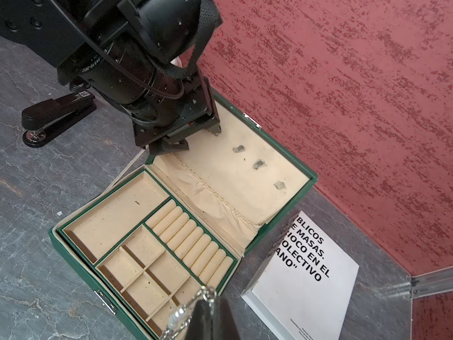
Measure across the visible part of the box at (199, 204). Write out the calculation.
Physical size ≈ 30.3 cm
Endpoints: (96, 294), (275, 140)
Apparent size = √((275 - 96)² + (294 - 140)²) = 236 px
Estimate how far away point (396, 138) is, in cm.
51.2
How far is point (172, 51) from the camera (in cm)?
18.9
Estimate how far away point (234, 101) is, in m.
0.71
